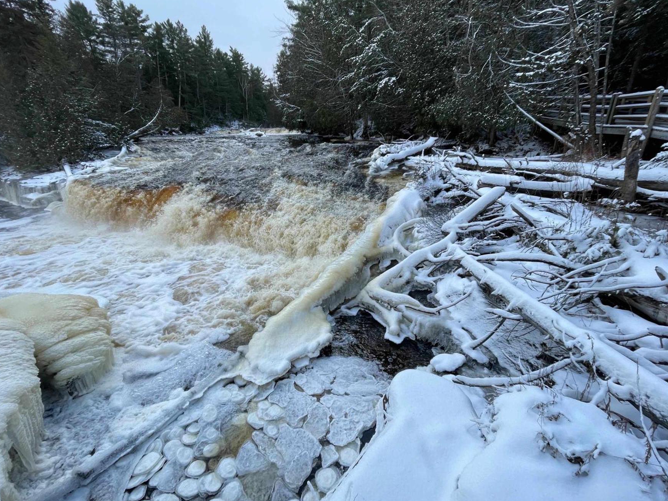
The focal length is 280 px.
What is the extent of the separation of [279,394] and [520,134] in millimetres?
10247

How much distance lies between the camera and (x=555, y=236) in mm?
2854

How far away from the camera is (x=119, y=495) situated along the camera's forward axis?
79.5 inches

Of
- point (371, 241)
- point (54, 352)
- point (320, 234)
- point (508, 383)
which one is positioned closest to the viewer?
point (508, 383)

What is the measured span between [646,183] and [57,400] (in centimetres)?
697

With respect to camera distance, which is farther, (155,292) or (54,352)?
(155,292)

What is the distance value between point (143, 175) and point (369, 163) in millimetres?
7205

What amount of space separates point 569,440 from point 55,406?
4.05 meters

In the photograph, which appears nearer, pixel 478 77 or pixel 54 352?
pixel 54 352

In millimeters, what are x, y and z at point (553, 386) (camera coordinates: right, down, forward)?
(1572, 977, 2065)

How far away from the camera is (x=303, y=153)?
10.6 meters

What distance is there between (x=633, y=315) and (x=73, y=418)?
4896 mm

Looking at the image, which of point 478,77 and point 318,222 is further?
point 478,77

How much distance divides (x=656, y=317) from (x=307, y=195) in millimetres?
5492

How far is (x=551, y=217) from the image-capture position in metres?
3.41

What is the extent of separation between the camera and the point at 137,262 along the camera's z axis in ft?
18.5

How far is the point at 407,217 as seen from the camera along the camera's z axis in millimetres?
5001

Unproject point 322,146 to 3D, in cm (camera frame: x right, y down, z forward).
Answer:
(-50, -439, 1198)

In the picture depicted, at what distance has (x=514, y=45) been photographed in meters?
7.22

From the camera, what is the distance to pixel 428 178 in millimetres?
5688

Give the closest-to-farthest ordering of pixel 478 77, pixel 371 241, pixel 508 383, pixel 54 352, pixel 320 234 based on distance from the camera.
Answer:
pixel 508 383 < pixel 54 352 < pixel 371 241 < pixel 320 234 < pixel 478 77

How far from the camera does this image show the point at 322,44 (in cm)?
1232

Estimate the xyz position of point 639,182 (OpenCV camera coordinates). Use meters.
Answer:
(3.79, -0.84, 3.61)
